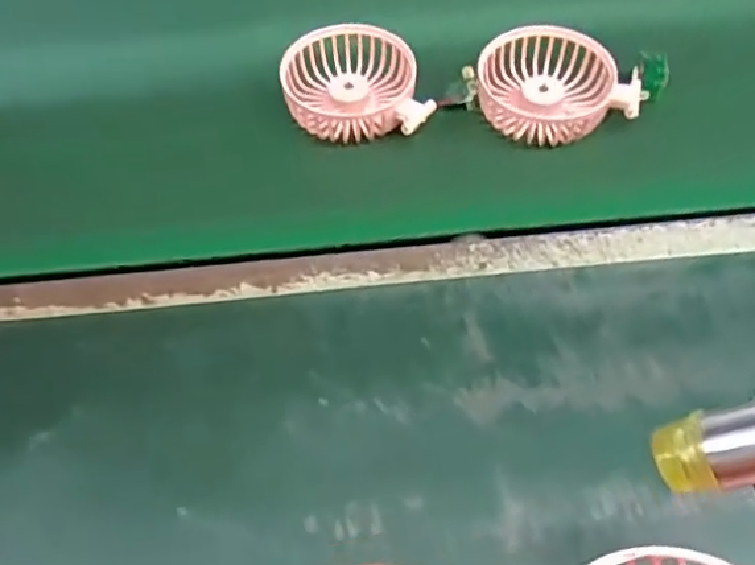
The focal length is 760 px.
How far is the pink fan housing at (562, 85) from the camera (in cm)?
50.7
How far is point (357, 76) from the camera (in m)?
0.491
